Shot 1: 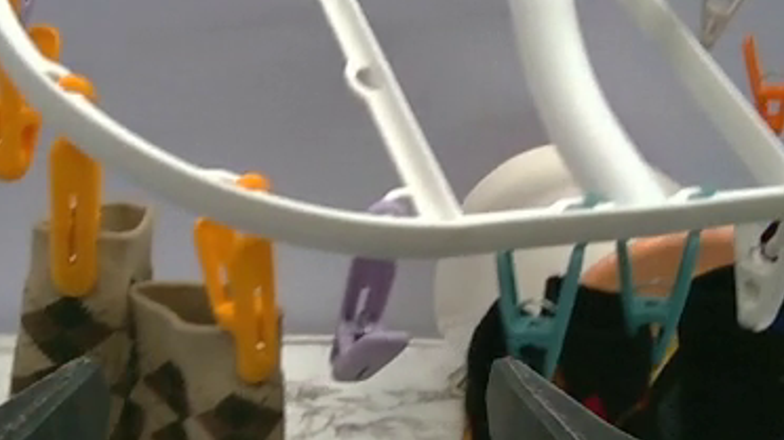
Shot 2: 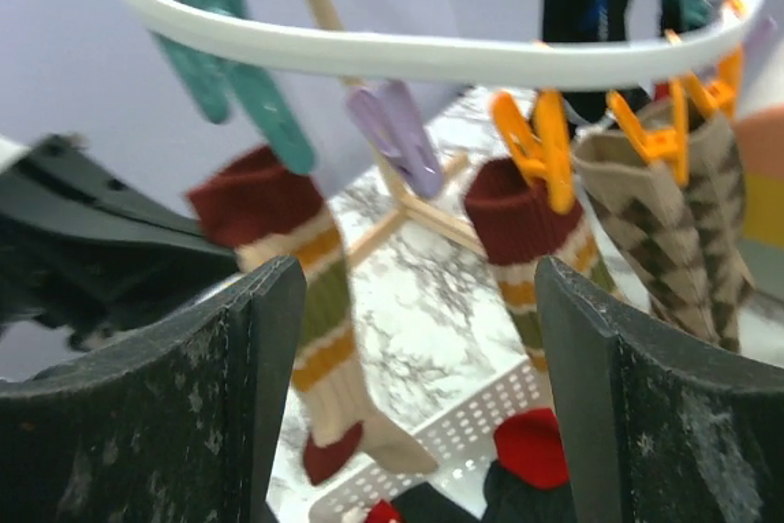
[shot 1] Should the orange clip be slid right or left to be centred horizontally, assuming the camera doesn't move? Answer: right
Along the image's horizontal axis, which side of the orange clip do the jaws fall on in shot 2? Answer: left
